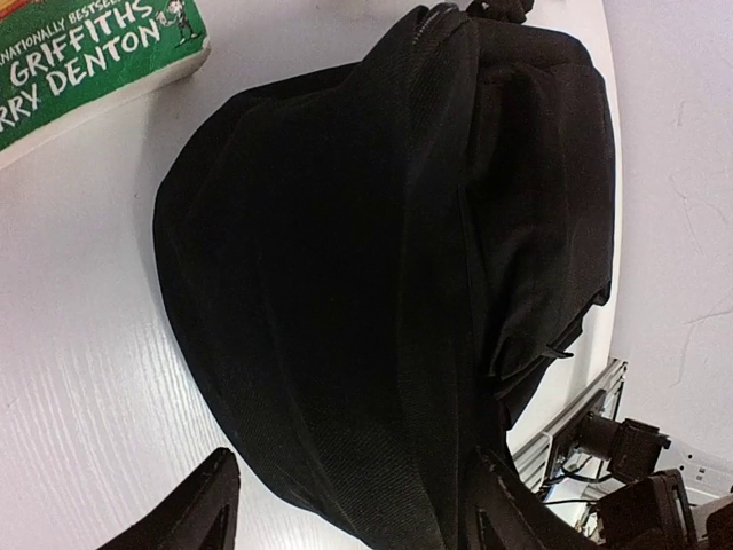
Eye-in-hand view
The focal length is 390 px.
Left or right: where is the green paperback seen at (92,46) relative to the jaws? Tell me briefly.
Should be left.
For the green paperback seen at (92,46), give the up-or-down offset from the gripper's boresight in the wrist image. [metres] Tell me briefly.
Moving 0.117 metres up aligns it.
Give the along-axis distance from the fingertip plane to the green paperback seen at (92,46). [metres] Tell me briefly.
Around 0.071 metres forward.
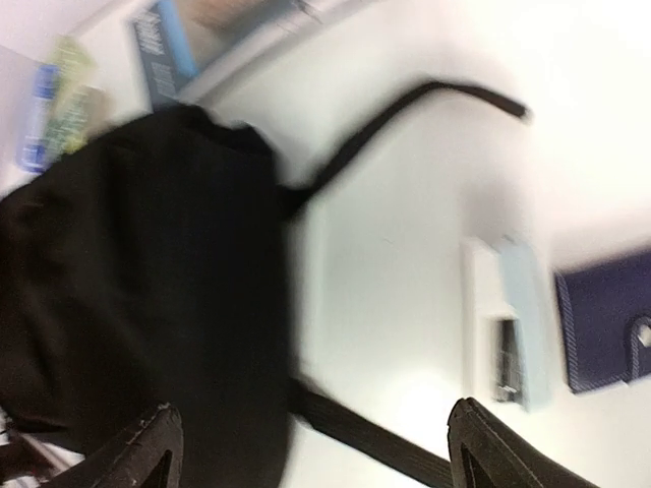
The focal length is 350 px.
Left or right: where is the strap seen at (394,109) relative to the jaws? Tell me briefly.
Should be right.
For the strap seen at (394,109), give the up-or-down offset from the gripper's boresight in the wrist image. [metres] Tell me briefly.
Moving 0.071 metres up aligns it.
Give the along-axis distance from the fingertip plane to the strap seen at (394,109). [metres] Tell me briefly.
Around 0.177 metres forward.
